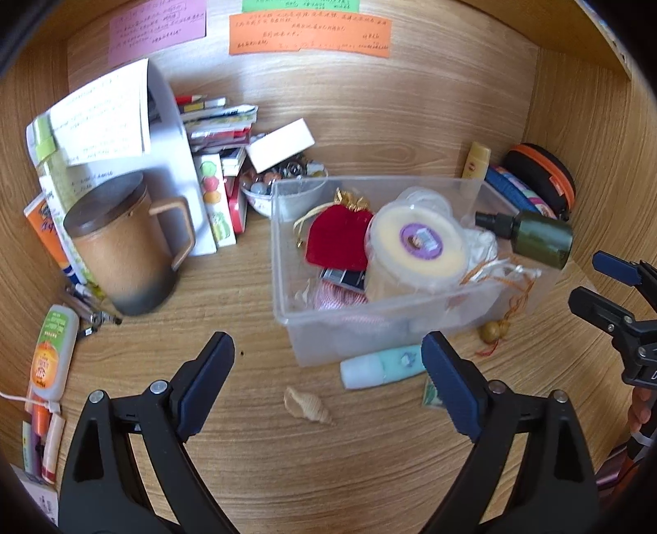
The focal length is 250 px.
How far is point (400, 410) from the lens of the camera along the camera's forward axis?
0.143 meters

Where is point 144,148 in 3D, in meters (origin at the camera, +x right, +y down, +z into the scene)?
(-0.111, -0.074, 0.106)

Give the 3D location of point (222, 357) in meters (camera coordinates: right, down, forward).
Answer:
(-0.044, 0.034, 0.092)

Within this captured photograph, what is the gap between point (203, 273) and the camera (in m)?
0.222

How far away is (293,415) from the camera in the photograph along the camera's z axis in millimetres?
140

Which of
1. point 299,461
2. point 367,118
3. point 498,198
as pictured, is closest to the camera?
point 299,461

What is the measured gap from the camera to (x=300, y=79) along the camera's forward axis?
0.739ft

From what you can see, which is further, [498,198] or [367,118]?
[367,118]

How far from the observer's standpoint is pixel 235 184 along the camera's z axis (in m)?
0.232

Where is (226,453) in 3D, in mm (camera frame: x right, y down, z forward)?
(-64, 110, 116)

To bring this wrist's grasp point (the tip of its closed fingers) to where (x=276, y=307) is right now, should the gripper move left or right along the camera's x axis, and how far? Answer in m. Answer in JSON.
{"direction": "left", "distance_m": 0.027}

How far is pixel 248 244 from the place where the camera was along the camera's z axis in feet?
0.832

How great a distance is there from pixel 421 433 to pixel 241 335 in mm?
146

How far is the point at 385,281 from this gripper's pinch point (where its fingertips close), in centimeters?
4.3

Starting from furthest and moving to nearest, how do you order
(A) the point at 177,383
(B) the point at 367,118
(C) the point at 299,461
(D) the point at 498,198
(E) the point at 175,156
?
(B) the point at 367,118 → (D) the point at 498,198 → (E) the point at 175,156 → (C) the point at 299,461 → (A) the point at 177,383

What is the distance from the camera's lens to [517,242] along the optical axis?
0.544 ft

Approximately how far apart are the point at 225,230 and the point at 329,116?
18.3 cm

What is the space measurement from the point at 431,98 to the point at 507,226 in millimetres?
230

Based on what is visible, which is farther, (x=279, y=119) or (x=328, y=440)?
(x=279, y=119)

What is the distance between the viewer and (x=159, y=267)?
0.176m

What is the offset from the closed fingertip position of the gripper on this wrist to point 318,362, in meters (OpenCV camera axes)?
(-0.009, 0.025, 0.032)

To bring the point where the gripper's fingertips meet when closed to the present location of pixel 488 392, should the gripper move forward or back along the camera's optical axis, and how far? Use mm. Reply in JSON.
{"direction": "back", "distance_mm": 67}

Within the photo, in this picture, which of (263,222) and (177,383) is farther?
(263,222)

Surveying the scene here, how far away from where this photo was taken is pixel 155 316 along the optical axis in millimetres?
182

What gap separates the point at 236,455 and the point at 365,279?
14.5cm

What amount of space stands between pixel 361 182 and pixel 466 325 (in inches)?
6.18

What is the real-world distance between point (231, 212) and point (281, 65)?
0.177m
